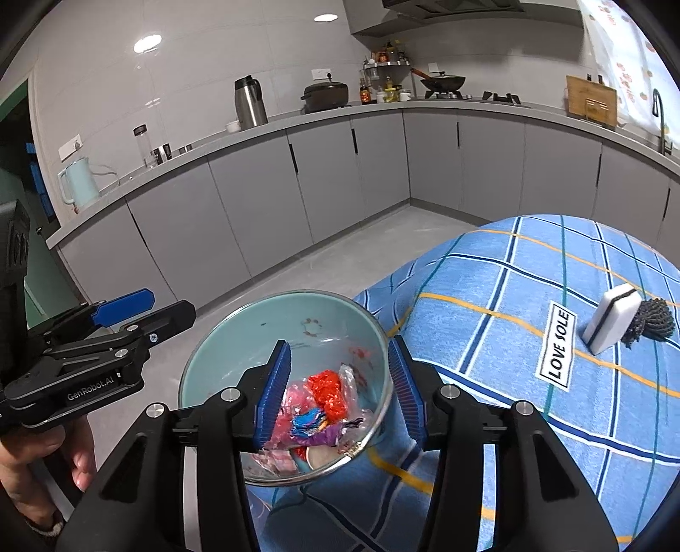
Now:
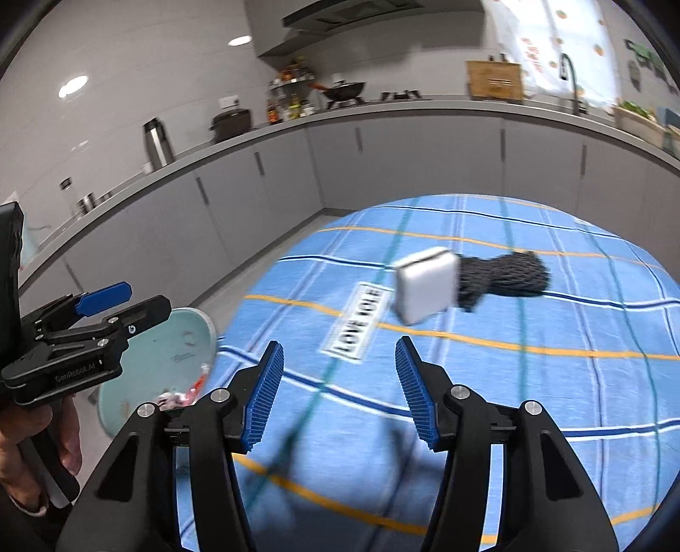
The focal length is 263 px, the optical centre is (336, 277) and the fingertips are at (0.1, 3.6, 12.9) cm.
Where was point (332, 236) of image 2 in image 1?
[505, 241]
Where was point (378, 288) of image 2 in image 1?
[565, 311]
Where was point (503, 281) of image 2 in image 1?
[651, 324]
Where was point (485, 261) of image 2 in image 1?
[645, 303]
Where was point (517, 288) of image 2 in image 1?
[655, 332]
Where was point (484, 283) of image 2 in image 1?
[643, 324]
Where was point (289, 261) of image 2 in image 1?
[466, 260]
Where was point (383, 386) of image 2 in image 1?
[586, 415]
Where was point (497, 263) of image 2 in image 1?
[650, 307]
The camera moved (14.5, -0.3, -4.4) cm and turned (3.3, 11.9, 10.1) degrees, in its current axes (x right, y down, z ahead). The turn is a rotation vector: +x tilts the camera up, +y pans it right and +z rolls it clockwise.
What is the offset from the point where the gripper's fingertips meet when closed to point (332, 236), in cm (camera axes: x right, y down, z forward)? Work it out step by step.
Same point in image 1: (505, 241)
Lens distortion: too large to triangulate
Depth by eye ≈ 36.5 cm
Right of the camera = (x − centre x) × depth ÷ focal length = (332 − 336) × 36.5 ÷ 263 = -0.6 cm
Down from the camera = (y − centre y) × depth ÷ focal length = (236 − 277) × 36.5 ÷ 263 = -5.7 cm
From the fingertips = (right, down, depth) − fingertips = (-0.6, -5.7, 36.5) − (0.1, 3.6, 12.9) = (-0.7, -9.3, 23.6) cm
Between the fingers? no
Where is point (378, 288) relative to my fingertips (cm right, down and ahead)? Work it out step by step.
Same point in image 1: (565, 311)
Lens distortion: too large to triangulate
Depth by eye ≈ 26.8 cm
Right of the camera = (x − centre x) × depth ÷ focal length = (378 − 336) × 26.8 ÷ 263 = 4.3 cm
Down from the camera = (y − centre y) × depth ÷ focal length = (288 − 277) × 26.8 ÷ 263 = 1.1 cm
From the fingertips = (right, down, depth) − fingertips = (4.3, 1.1, 26.8) − (0.1, 3.6, 12.9) = (4.2, -2.5, 13.9) cm
Between the fingers? no
